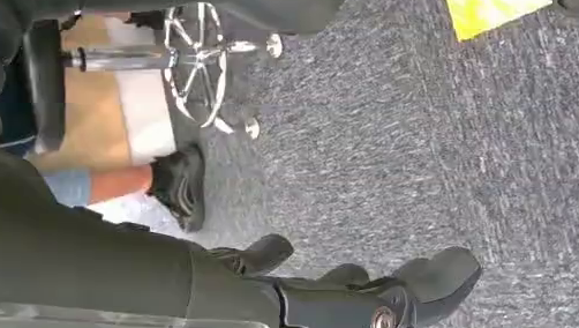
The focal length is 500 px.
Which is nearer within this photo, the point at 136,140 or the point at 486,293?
the point at 486,293

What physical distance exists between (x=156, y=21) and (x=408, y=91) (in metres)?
0.87

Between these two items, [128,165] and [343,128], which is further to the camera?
[128,165]

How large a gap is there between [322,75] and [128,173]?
0.77 m

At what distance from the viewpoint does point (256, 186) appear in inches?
47.61

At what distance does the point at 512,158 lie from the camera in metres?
0.64

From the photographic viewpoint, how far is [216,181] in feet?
4.53

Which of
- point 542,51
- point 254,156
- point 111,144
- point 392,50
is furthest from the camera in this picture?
point 111,144

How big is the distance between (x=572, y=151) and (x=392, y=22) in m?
0.34

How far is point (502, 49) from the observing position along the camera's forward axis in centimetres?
62.6

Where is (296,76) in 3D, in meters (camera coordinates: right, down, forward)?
(0.017, -0.177, 1.008)

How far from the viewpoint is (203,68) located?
1.27 meters

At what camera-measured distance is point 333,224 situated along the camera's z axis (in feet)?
3.25

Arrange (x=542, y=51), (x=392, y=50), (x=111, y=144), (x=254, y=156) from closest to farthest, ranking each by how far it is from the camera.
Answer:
(x=542, y=51)
(x=392, y=50)
(x=254, y=156)
(x=111, y=144)

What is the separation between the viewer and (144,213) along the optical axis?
1.77 meters

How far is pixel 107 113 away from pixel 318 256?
2.828ft

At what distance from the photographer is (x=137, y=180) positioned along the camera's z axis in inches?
58.73

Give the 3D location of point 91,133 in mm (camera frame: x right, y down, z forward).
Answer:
(-573, -92, 1528)

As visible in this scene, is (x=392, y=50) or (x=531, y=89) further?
(x=392, y=50)

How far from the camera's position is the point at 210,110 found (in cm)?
131.3

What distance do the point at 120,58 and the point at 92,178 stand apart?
0.48 meters

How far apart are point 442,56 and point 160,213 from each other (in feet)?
3.92

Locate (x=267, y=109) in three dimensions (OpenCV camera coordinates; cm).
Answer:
(-4.7, -12.2, 111.7)
